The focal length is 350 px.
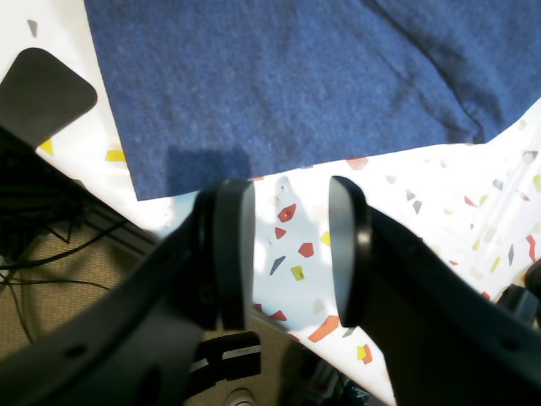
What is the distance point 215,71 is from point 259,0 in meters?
0.048

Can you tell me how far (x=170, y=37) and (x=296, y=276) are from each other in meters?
0.144

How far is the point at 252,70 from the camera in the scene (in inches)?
7.68

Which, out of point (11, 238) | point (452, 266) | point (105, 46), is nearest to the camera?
point (105, 46)

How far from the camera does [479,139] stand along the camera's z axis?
0.795 feet

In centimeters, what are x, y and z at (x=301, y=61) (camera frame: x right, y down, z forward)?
(1.8, -8.1, 20.3)

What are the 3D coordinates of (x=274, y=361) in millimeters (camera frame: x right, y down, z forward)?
(13, 462, 1020)

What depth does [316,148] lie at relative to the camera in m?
0.207

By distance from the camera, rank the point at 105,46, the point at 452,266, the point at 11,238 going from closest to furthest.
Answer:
the point at 105,46 → the point at 452,266 → the point at 11,238

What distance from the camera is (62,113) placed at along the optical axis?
171mm

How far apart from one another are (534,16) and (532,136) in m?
0.089

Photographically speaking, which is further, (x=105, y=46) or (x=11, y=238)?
(x=11, y=238)

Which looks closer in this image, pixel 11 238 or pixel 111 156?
pixel 111 156

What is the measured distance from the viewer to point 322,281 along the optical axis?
8.26 inches

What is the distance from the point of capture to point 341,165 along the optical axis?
21.3 centimetres

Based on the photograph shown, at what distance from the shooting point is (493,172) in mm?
248

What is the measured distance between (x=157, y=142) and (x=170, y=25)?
2.35 inches

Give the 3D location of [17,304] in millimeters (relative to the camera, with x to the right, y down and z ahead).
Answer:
(-598, 241, 856)

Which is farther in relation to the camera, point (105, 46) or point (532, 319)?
point (532, 319)

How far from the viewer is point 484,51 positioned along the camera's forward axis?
0.798ft

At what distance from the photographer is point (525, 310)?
23.9 cm

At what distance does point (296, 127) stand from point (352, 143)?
0.123 ft

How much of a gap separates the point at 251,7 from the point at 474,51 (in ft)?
0.511
